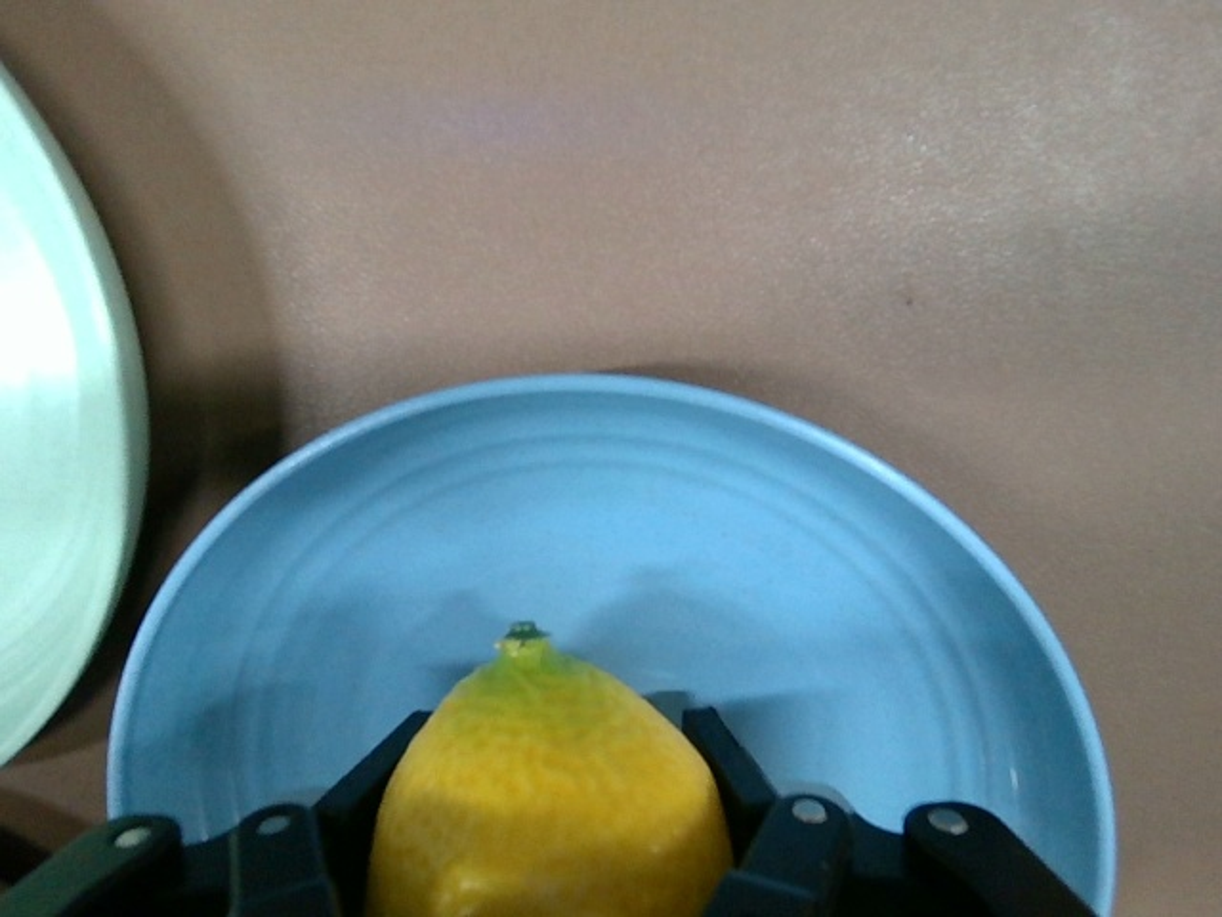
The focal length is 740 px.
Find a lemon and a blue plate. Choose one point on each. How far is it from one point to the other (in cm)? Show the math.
Lemon: pixel (545, 797), depth ≈ 10.4 cm
Blue plate: pixel (697, 539), depth ≈ 15.0 cm
Difference in the image plane ≈ 4.1 cm
Depth difference = 15.0 − 10.4 = 4.6 cm
Straight-line distance = √(difference in the image plane² + depth difference²) = √(4.1² + 4.6²) = 6.2 cm
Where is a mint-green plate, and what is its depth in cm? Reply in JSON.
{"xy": [73, 409], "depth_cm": 15.1}
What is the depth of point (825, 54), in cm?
13.6
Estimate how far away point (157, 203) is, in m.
0.152
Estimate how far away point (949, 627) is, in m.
0.140
